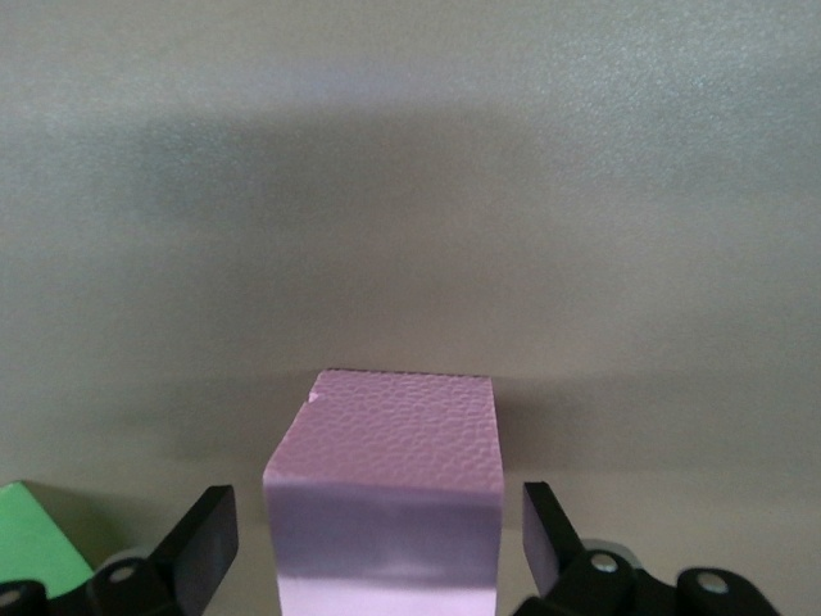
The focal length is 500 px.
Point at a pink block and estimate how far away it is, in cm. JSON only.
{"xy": [382, 480], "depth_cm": 12.1}
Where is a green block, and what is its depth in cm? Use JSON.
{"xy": [35, 551], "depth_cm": 20.1}
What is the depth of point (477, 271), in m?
0.160
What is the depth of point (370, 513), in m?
0.121
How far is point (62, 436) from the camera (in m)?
0.198
